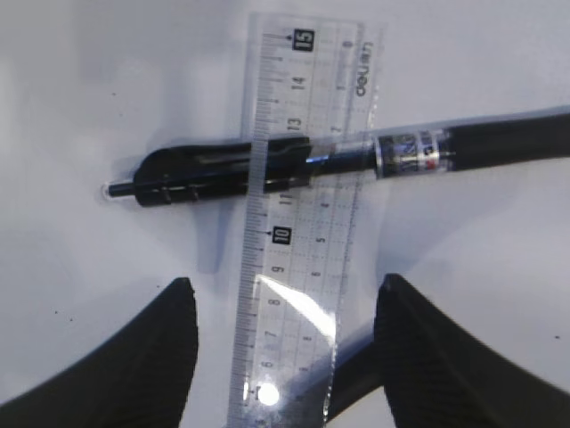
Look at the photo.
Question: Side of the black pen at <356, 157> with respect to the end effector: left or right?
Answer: right

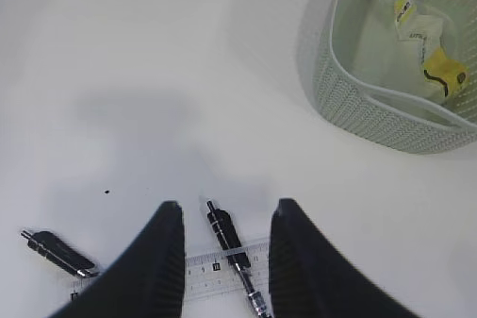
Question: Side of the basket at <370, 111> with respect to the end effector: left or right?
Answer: right

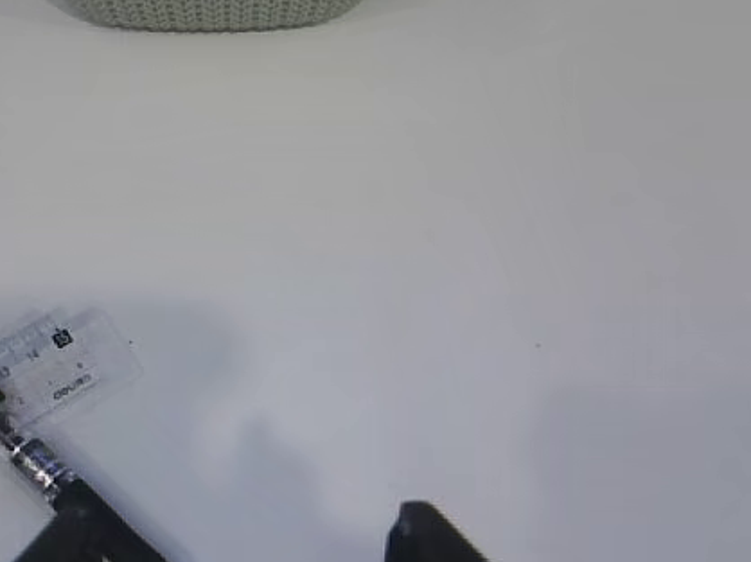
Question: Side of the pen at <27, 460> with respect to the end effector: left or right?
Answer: left

